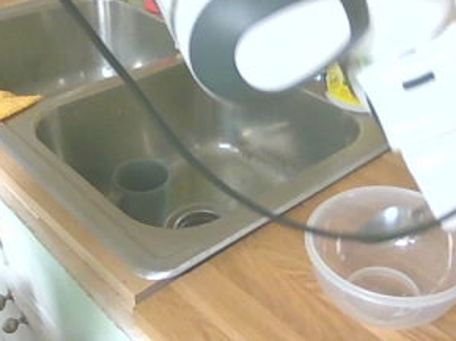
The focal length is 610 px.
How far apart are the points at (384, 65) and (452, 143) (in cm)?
6.7
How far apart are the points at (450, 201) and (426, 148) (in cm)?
4.2
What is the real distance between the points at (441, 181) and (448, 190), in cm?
1.0
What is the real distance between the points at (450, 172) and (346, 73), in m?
0.10
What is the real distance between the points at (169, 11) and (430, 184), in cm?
20.9
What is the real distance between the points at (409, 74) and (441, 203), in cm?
8.9
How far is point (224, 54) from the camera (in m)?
0.35
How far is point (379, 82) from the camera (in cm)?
41.1
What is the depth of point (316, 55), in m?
0.36
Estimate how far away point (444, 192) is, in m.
0.41
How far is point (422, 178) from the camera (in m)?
0.40
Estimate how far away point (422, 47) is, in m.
0.40
